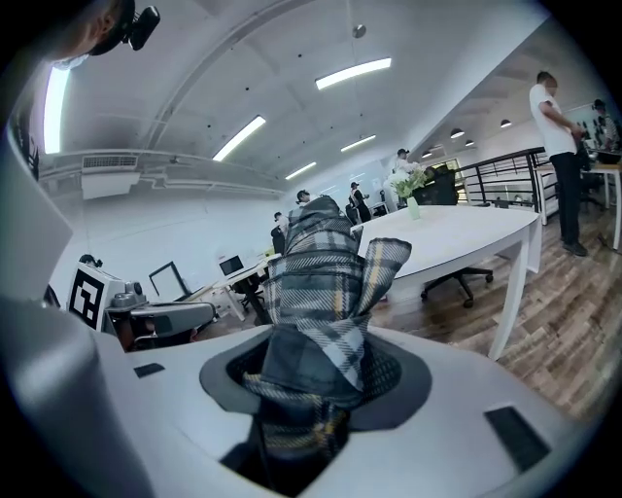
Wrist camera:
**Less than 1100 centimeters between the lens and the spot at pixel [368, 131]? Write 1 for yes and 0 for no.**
1

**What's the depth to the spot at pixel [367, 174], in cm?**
596 centimeters

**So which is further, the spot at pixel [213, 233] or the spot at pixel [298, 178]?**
the spot at pixel [298, 178]

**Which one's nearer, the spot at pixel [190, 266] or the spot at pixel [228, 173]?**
the spot at pixel [190, 266]

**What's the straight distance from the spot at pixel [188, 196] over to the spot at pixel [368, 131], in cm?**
717 centimeters

